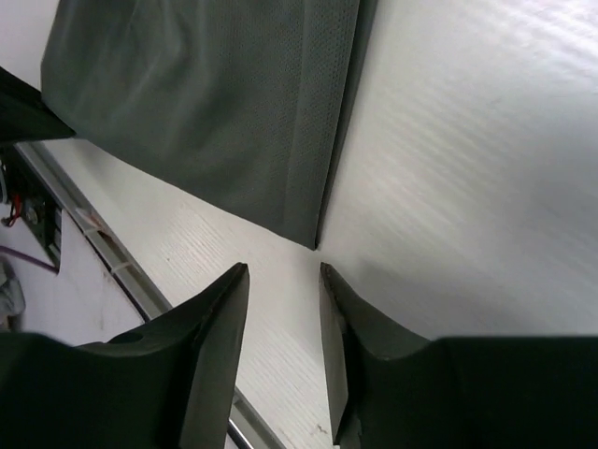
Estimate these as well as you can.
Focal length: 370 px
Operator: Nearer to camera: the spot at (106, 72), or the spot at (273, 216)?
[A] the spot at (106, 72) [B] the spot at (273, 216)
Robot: B
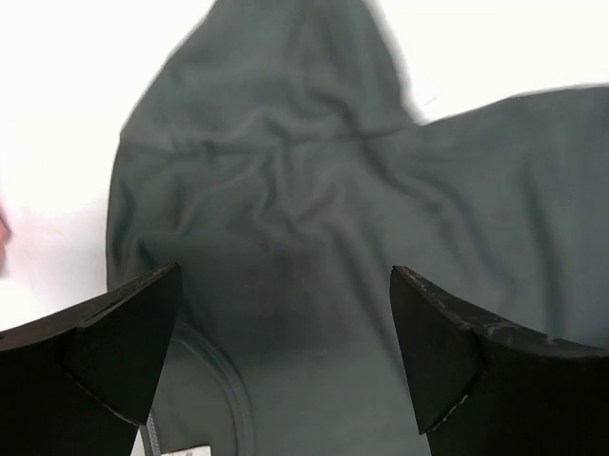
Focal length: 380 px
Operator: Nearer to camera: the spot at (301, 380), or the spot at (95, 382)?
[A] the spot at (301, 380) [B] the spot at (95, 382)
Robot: B
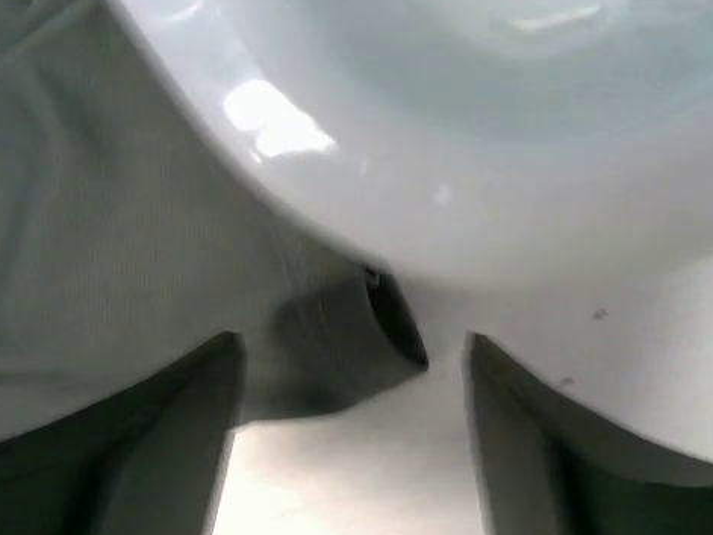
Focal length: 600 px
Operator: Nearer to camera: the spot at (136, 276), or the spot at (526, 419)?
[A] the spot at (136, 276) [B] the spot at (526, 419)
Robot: B
